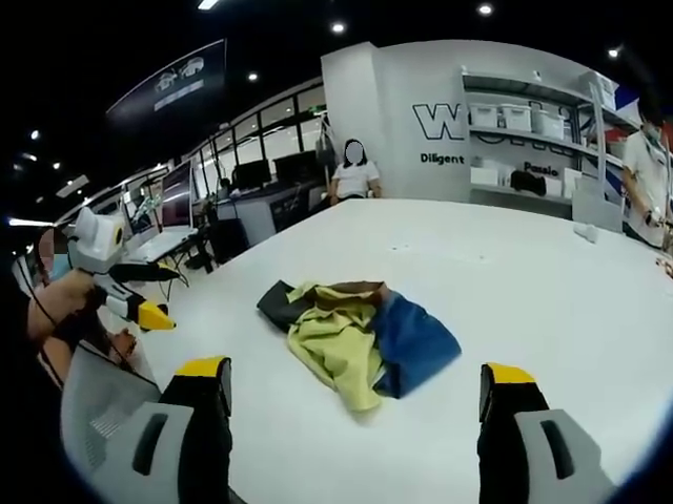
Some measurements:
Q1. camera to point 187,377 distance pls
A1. Approximately 6.7 cm.

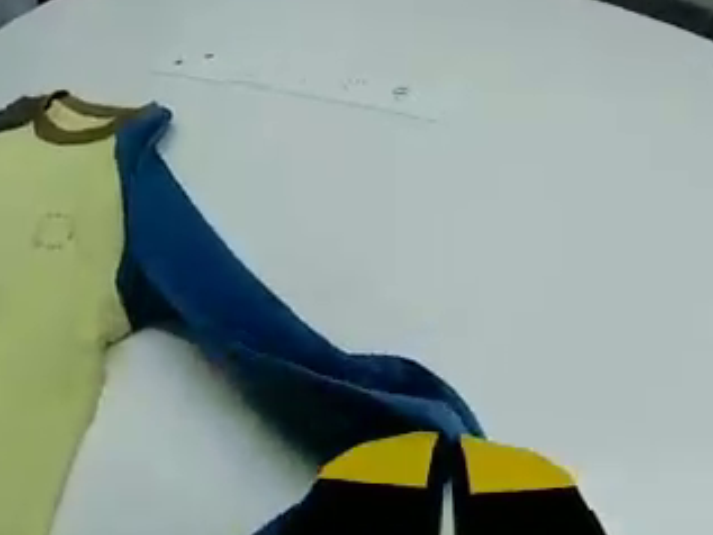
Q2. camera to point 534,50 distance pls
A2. Approximately 48.7 cm.

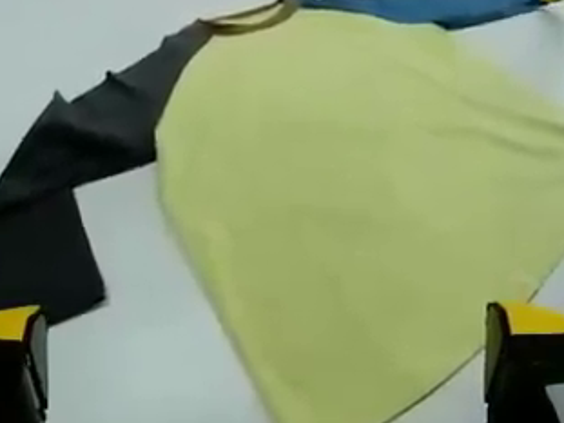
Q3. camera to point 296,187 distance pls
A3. Approximately 26.7 cm.

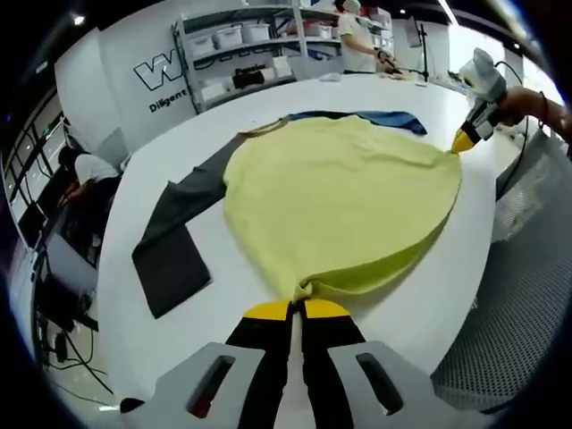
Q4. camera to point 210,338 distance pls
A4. Approximately 13.2 cm.

